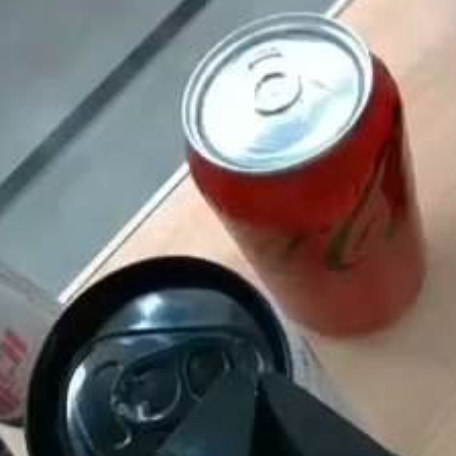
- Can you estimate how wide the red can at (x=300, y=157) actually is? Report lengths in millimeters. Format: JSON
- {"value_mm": 60}
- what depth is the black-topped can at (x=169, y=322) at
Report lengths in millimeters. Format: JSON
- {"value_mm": 130}
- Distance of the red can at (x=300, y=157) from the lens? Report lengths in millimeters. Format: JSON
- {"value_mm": 169}
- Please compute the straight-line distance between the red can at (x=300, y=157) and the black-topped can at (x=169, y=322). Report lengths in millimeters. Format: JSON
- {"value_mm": 64}
